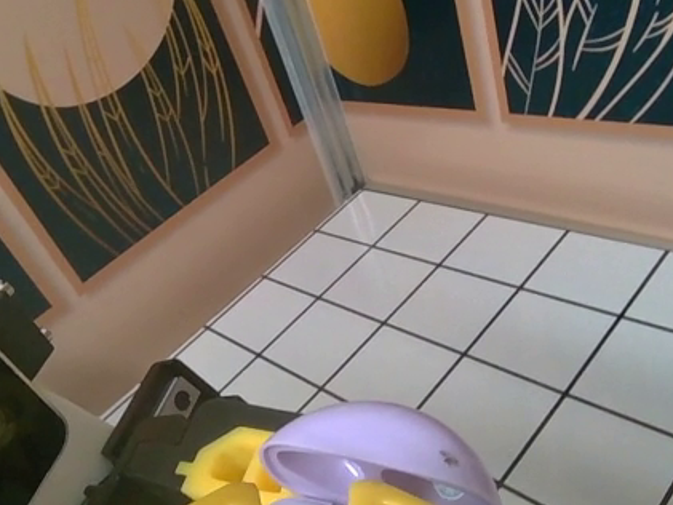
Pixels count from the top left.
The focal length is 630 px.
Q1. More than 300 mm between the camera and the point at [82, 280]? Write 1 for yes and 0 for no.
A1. 1

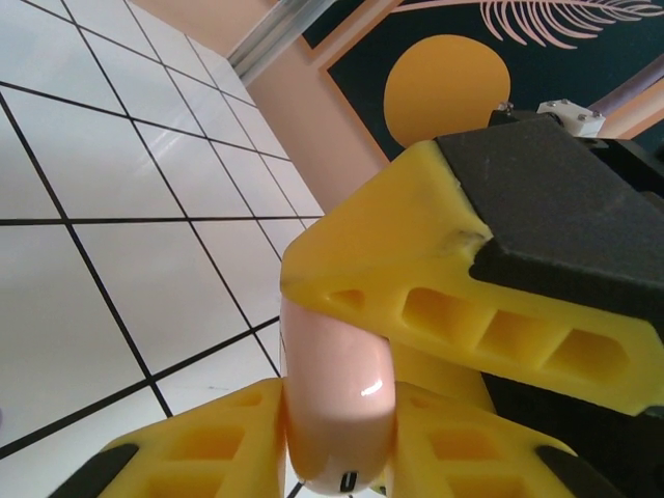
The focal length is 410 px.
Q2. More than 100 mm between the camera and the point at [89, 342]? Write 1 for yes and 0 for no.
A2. 1

